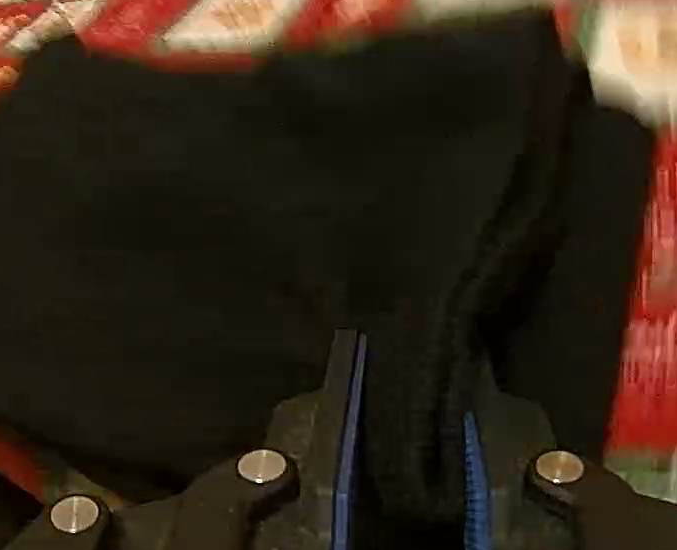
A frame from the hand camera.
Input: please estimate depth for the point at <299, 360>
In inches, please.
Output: 5.1 inches
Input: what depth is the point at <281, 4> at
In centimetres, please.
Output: 35.8 centimetres
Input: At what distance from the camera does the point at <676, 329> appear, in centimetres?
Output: 12.9 centimetres
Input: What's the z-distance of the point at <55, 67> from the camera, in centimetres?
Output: 24.4 centimetres
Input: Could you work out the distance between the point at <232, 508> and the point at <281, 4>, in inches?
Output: 13.7 inches
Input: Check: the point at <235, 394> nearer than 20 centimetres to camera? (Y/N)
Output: Y
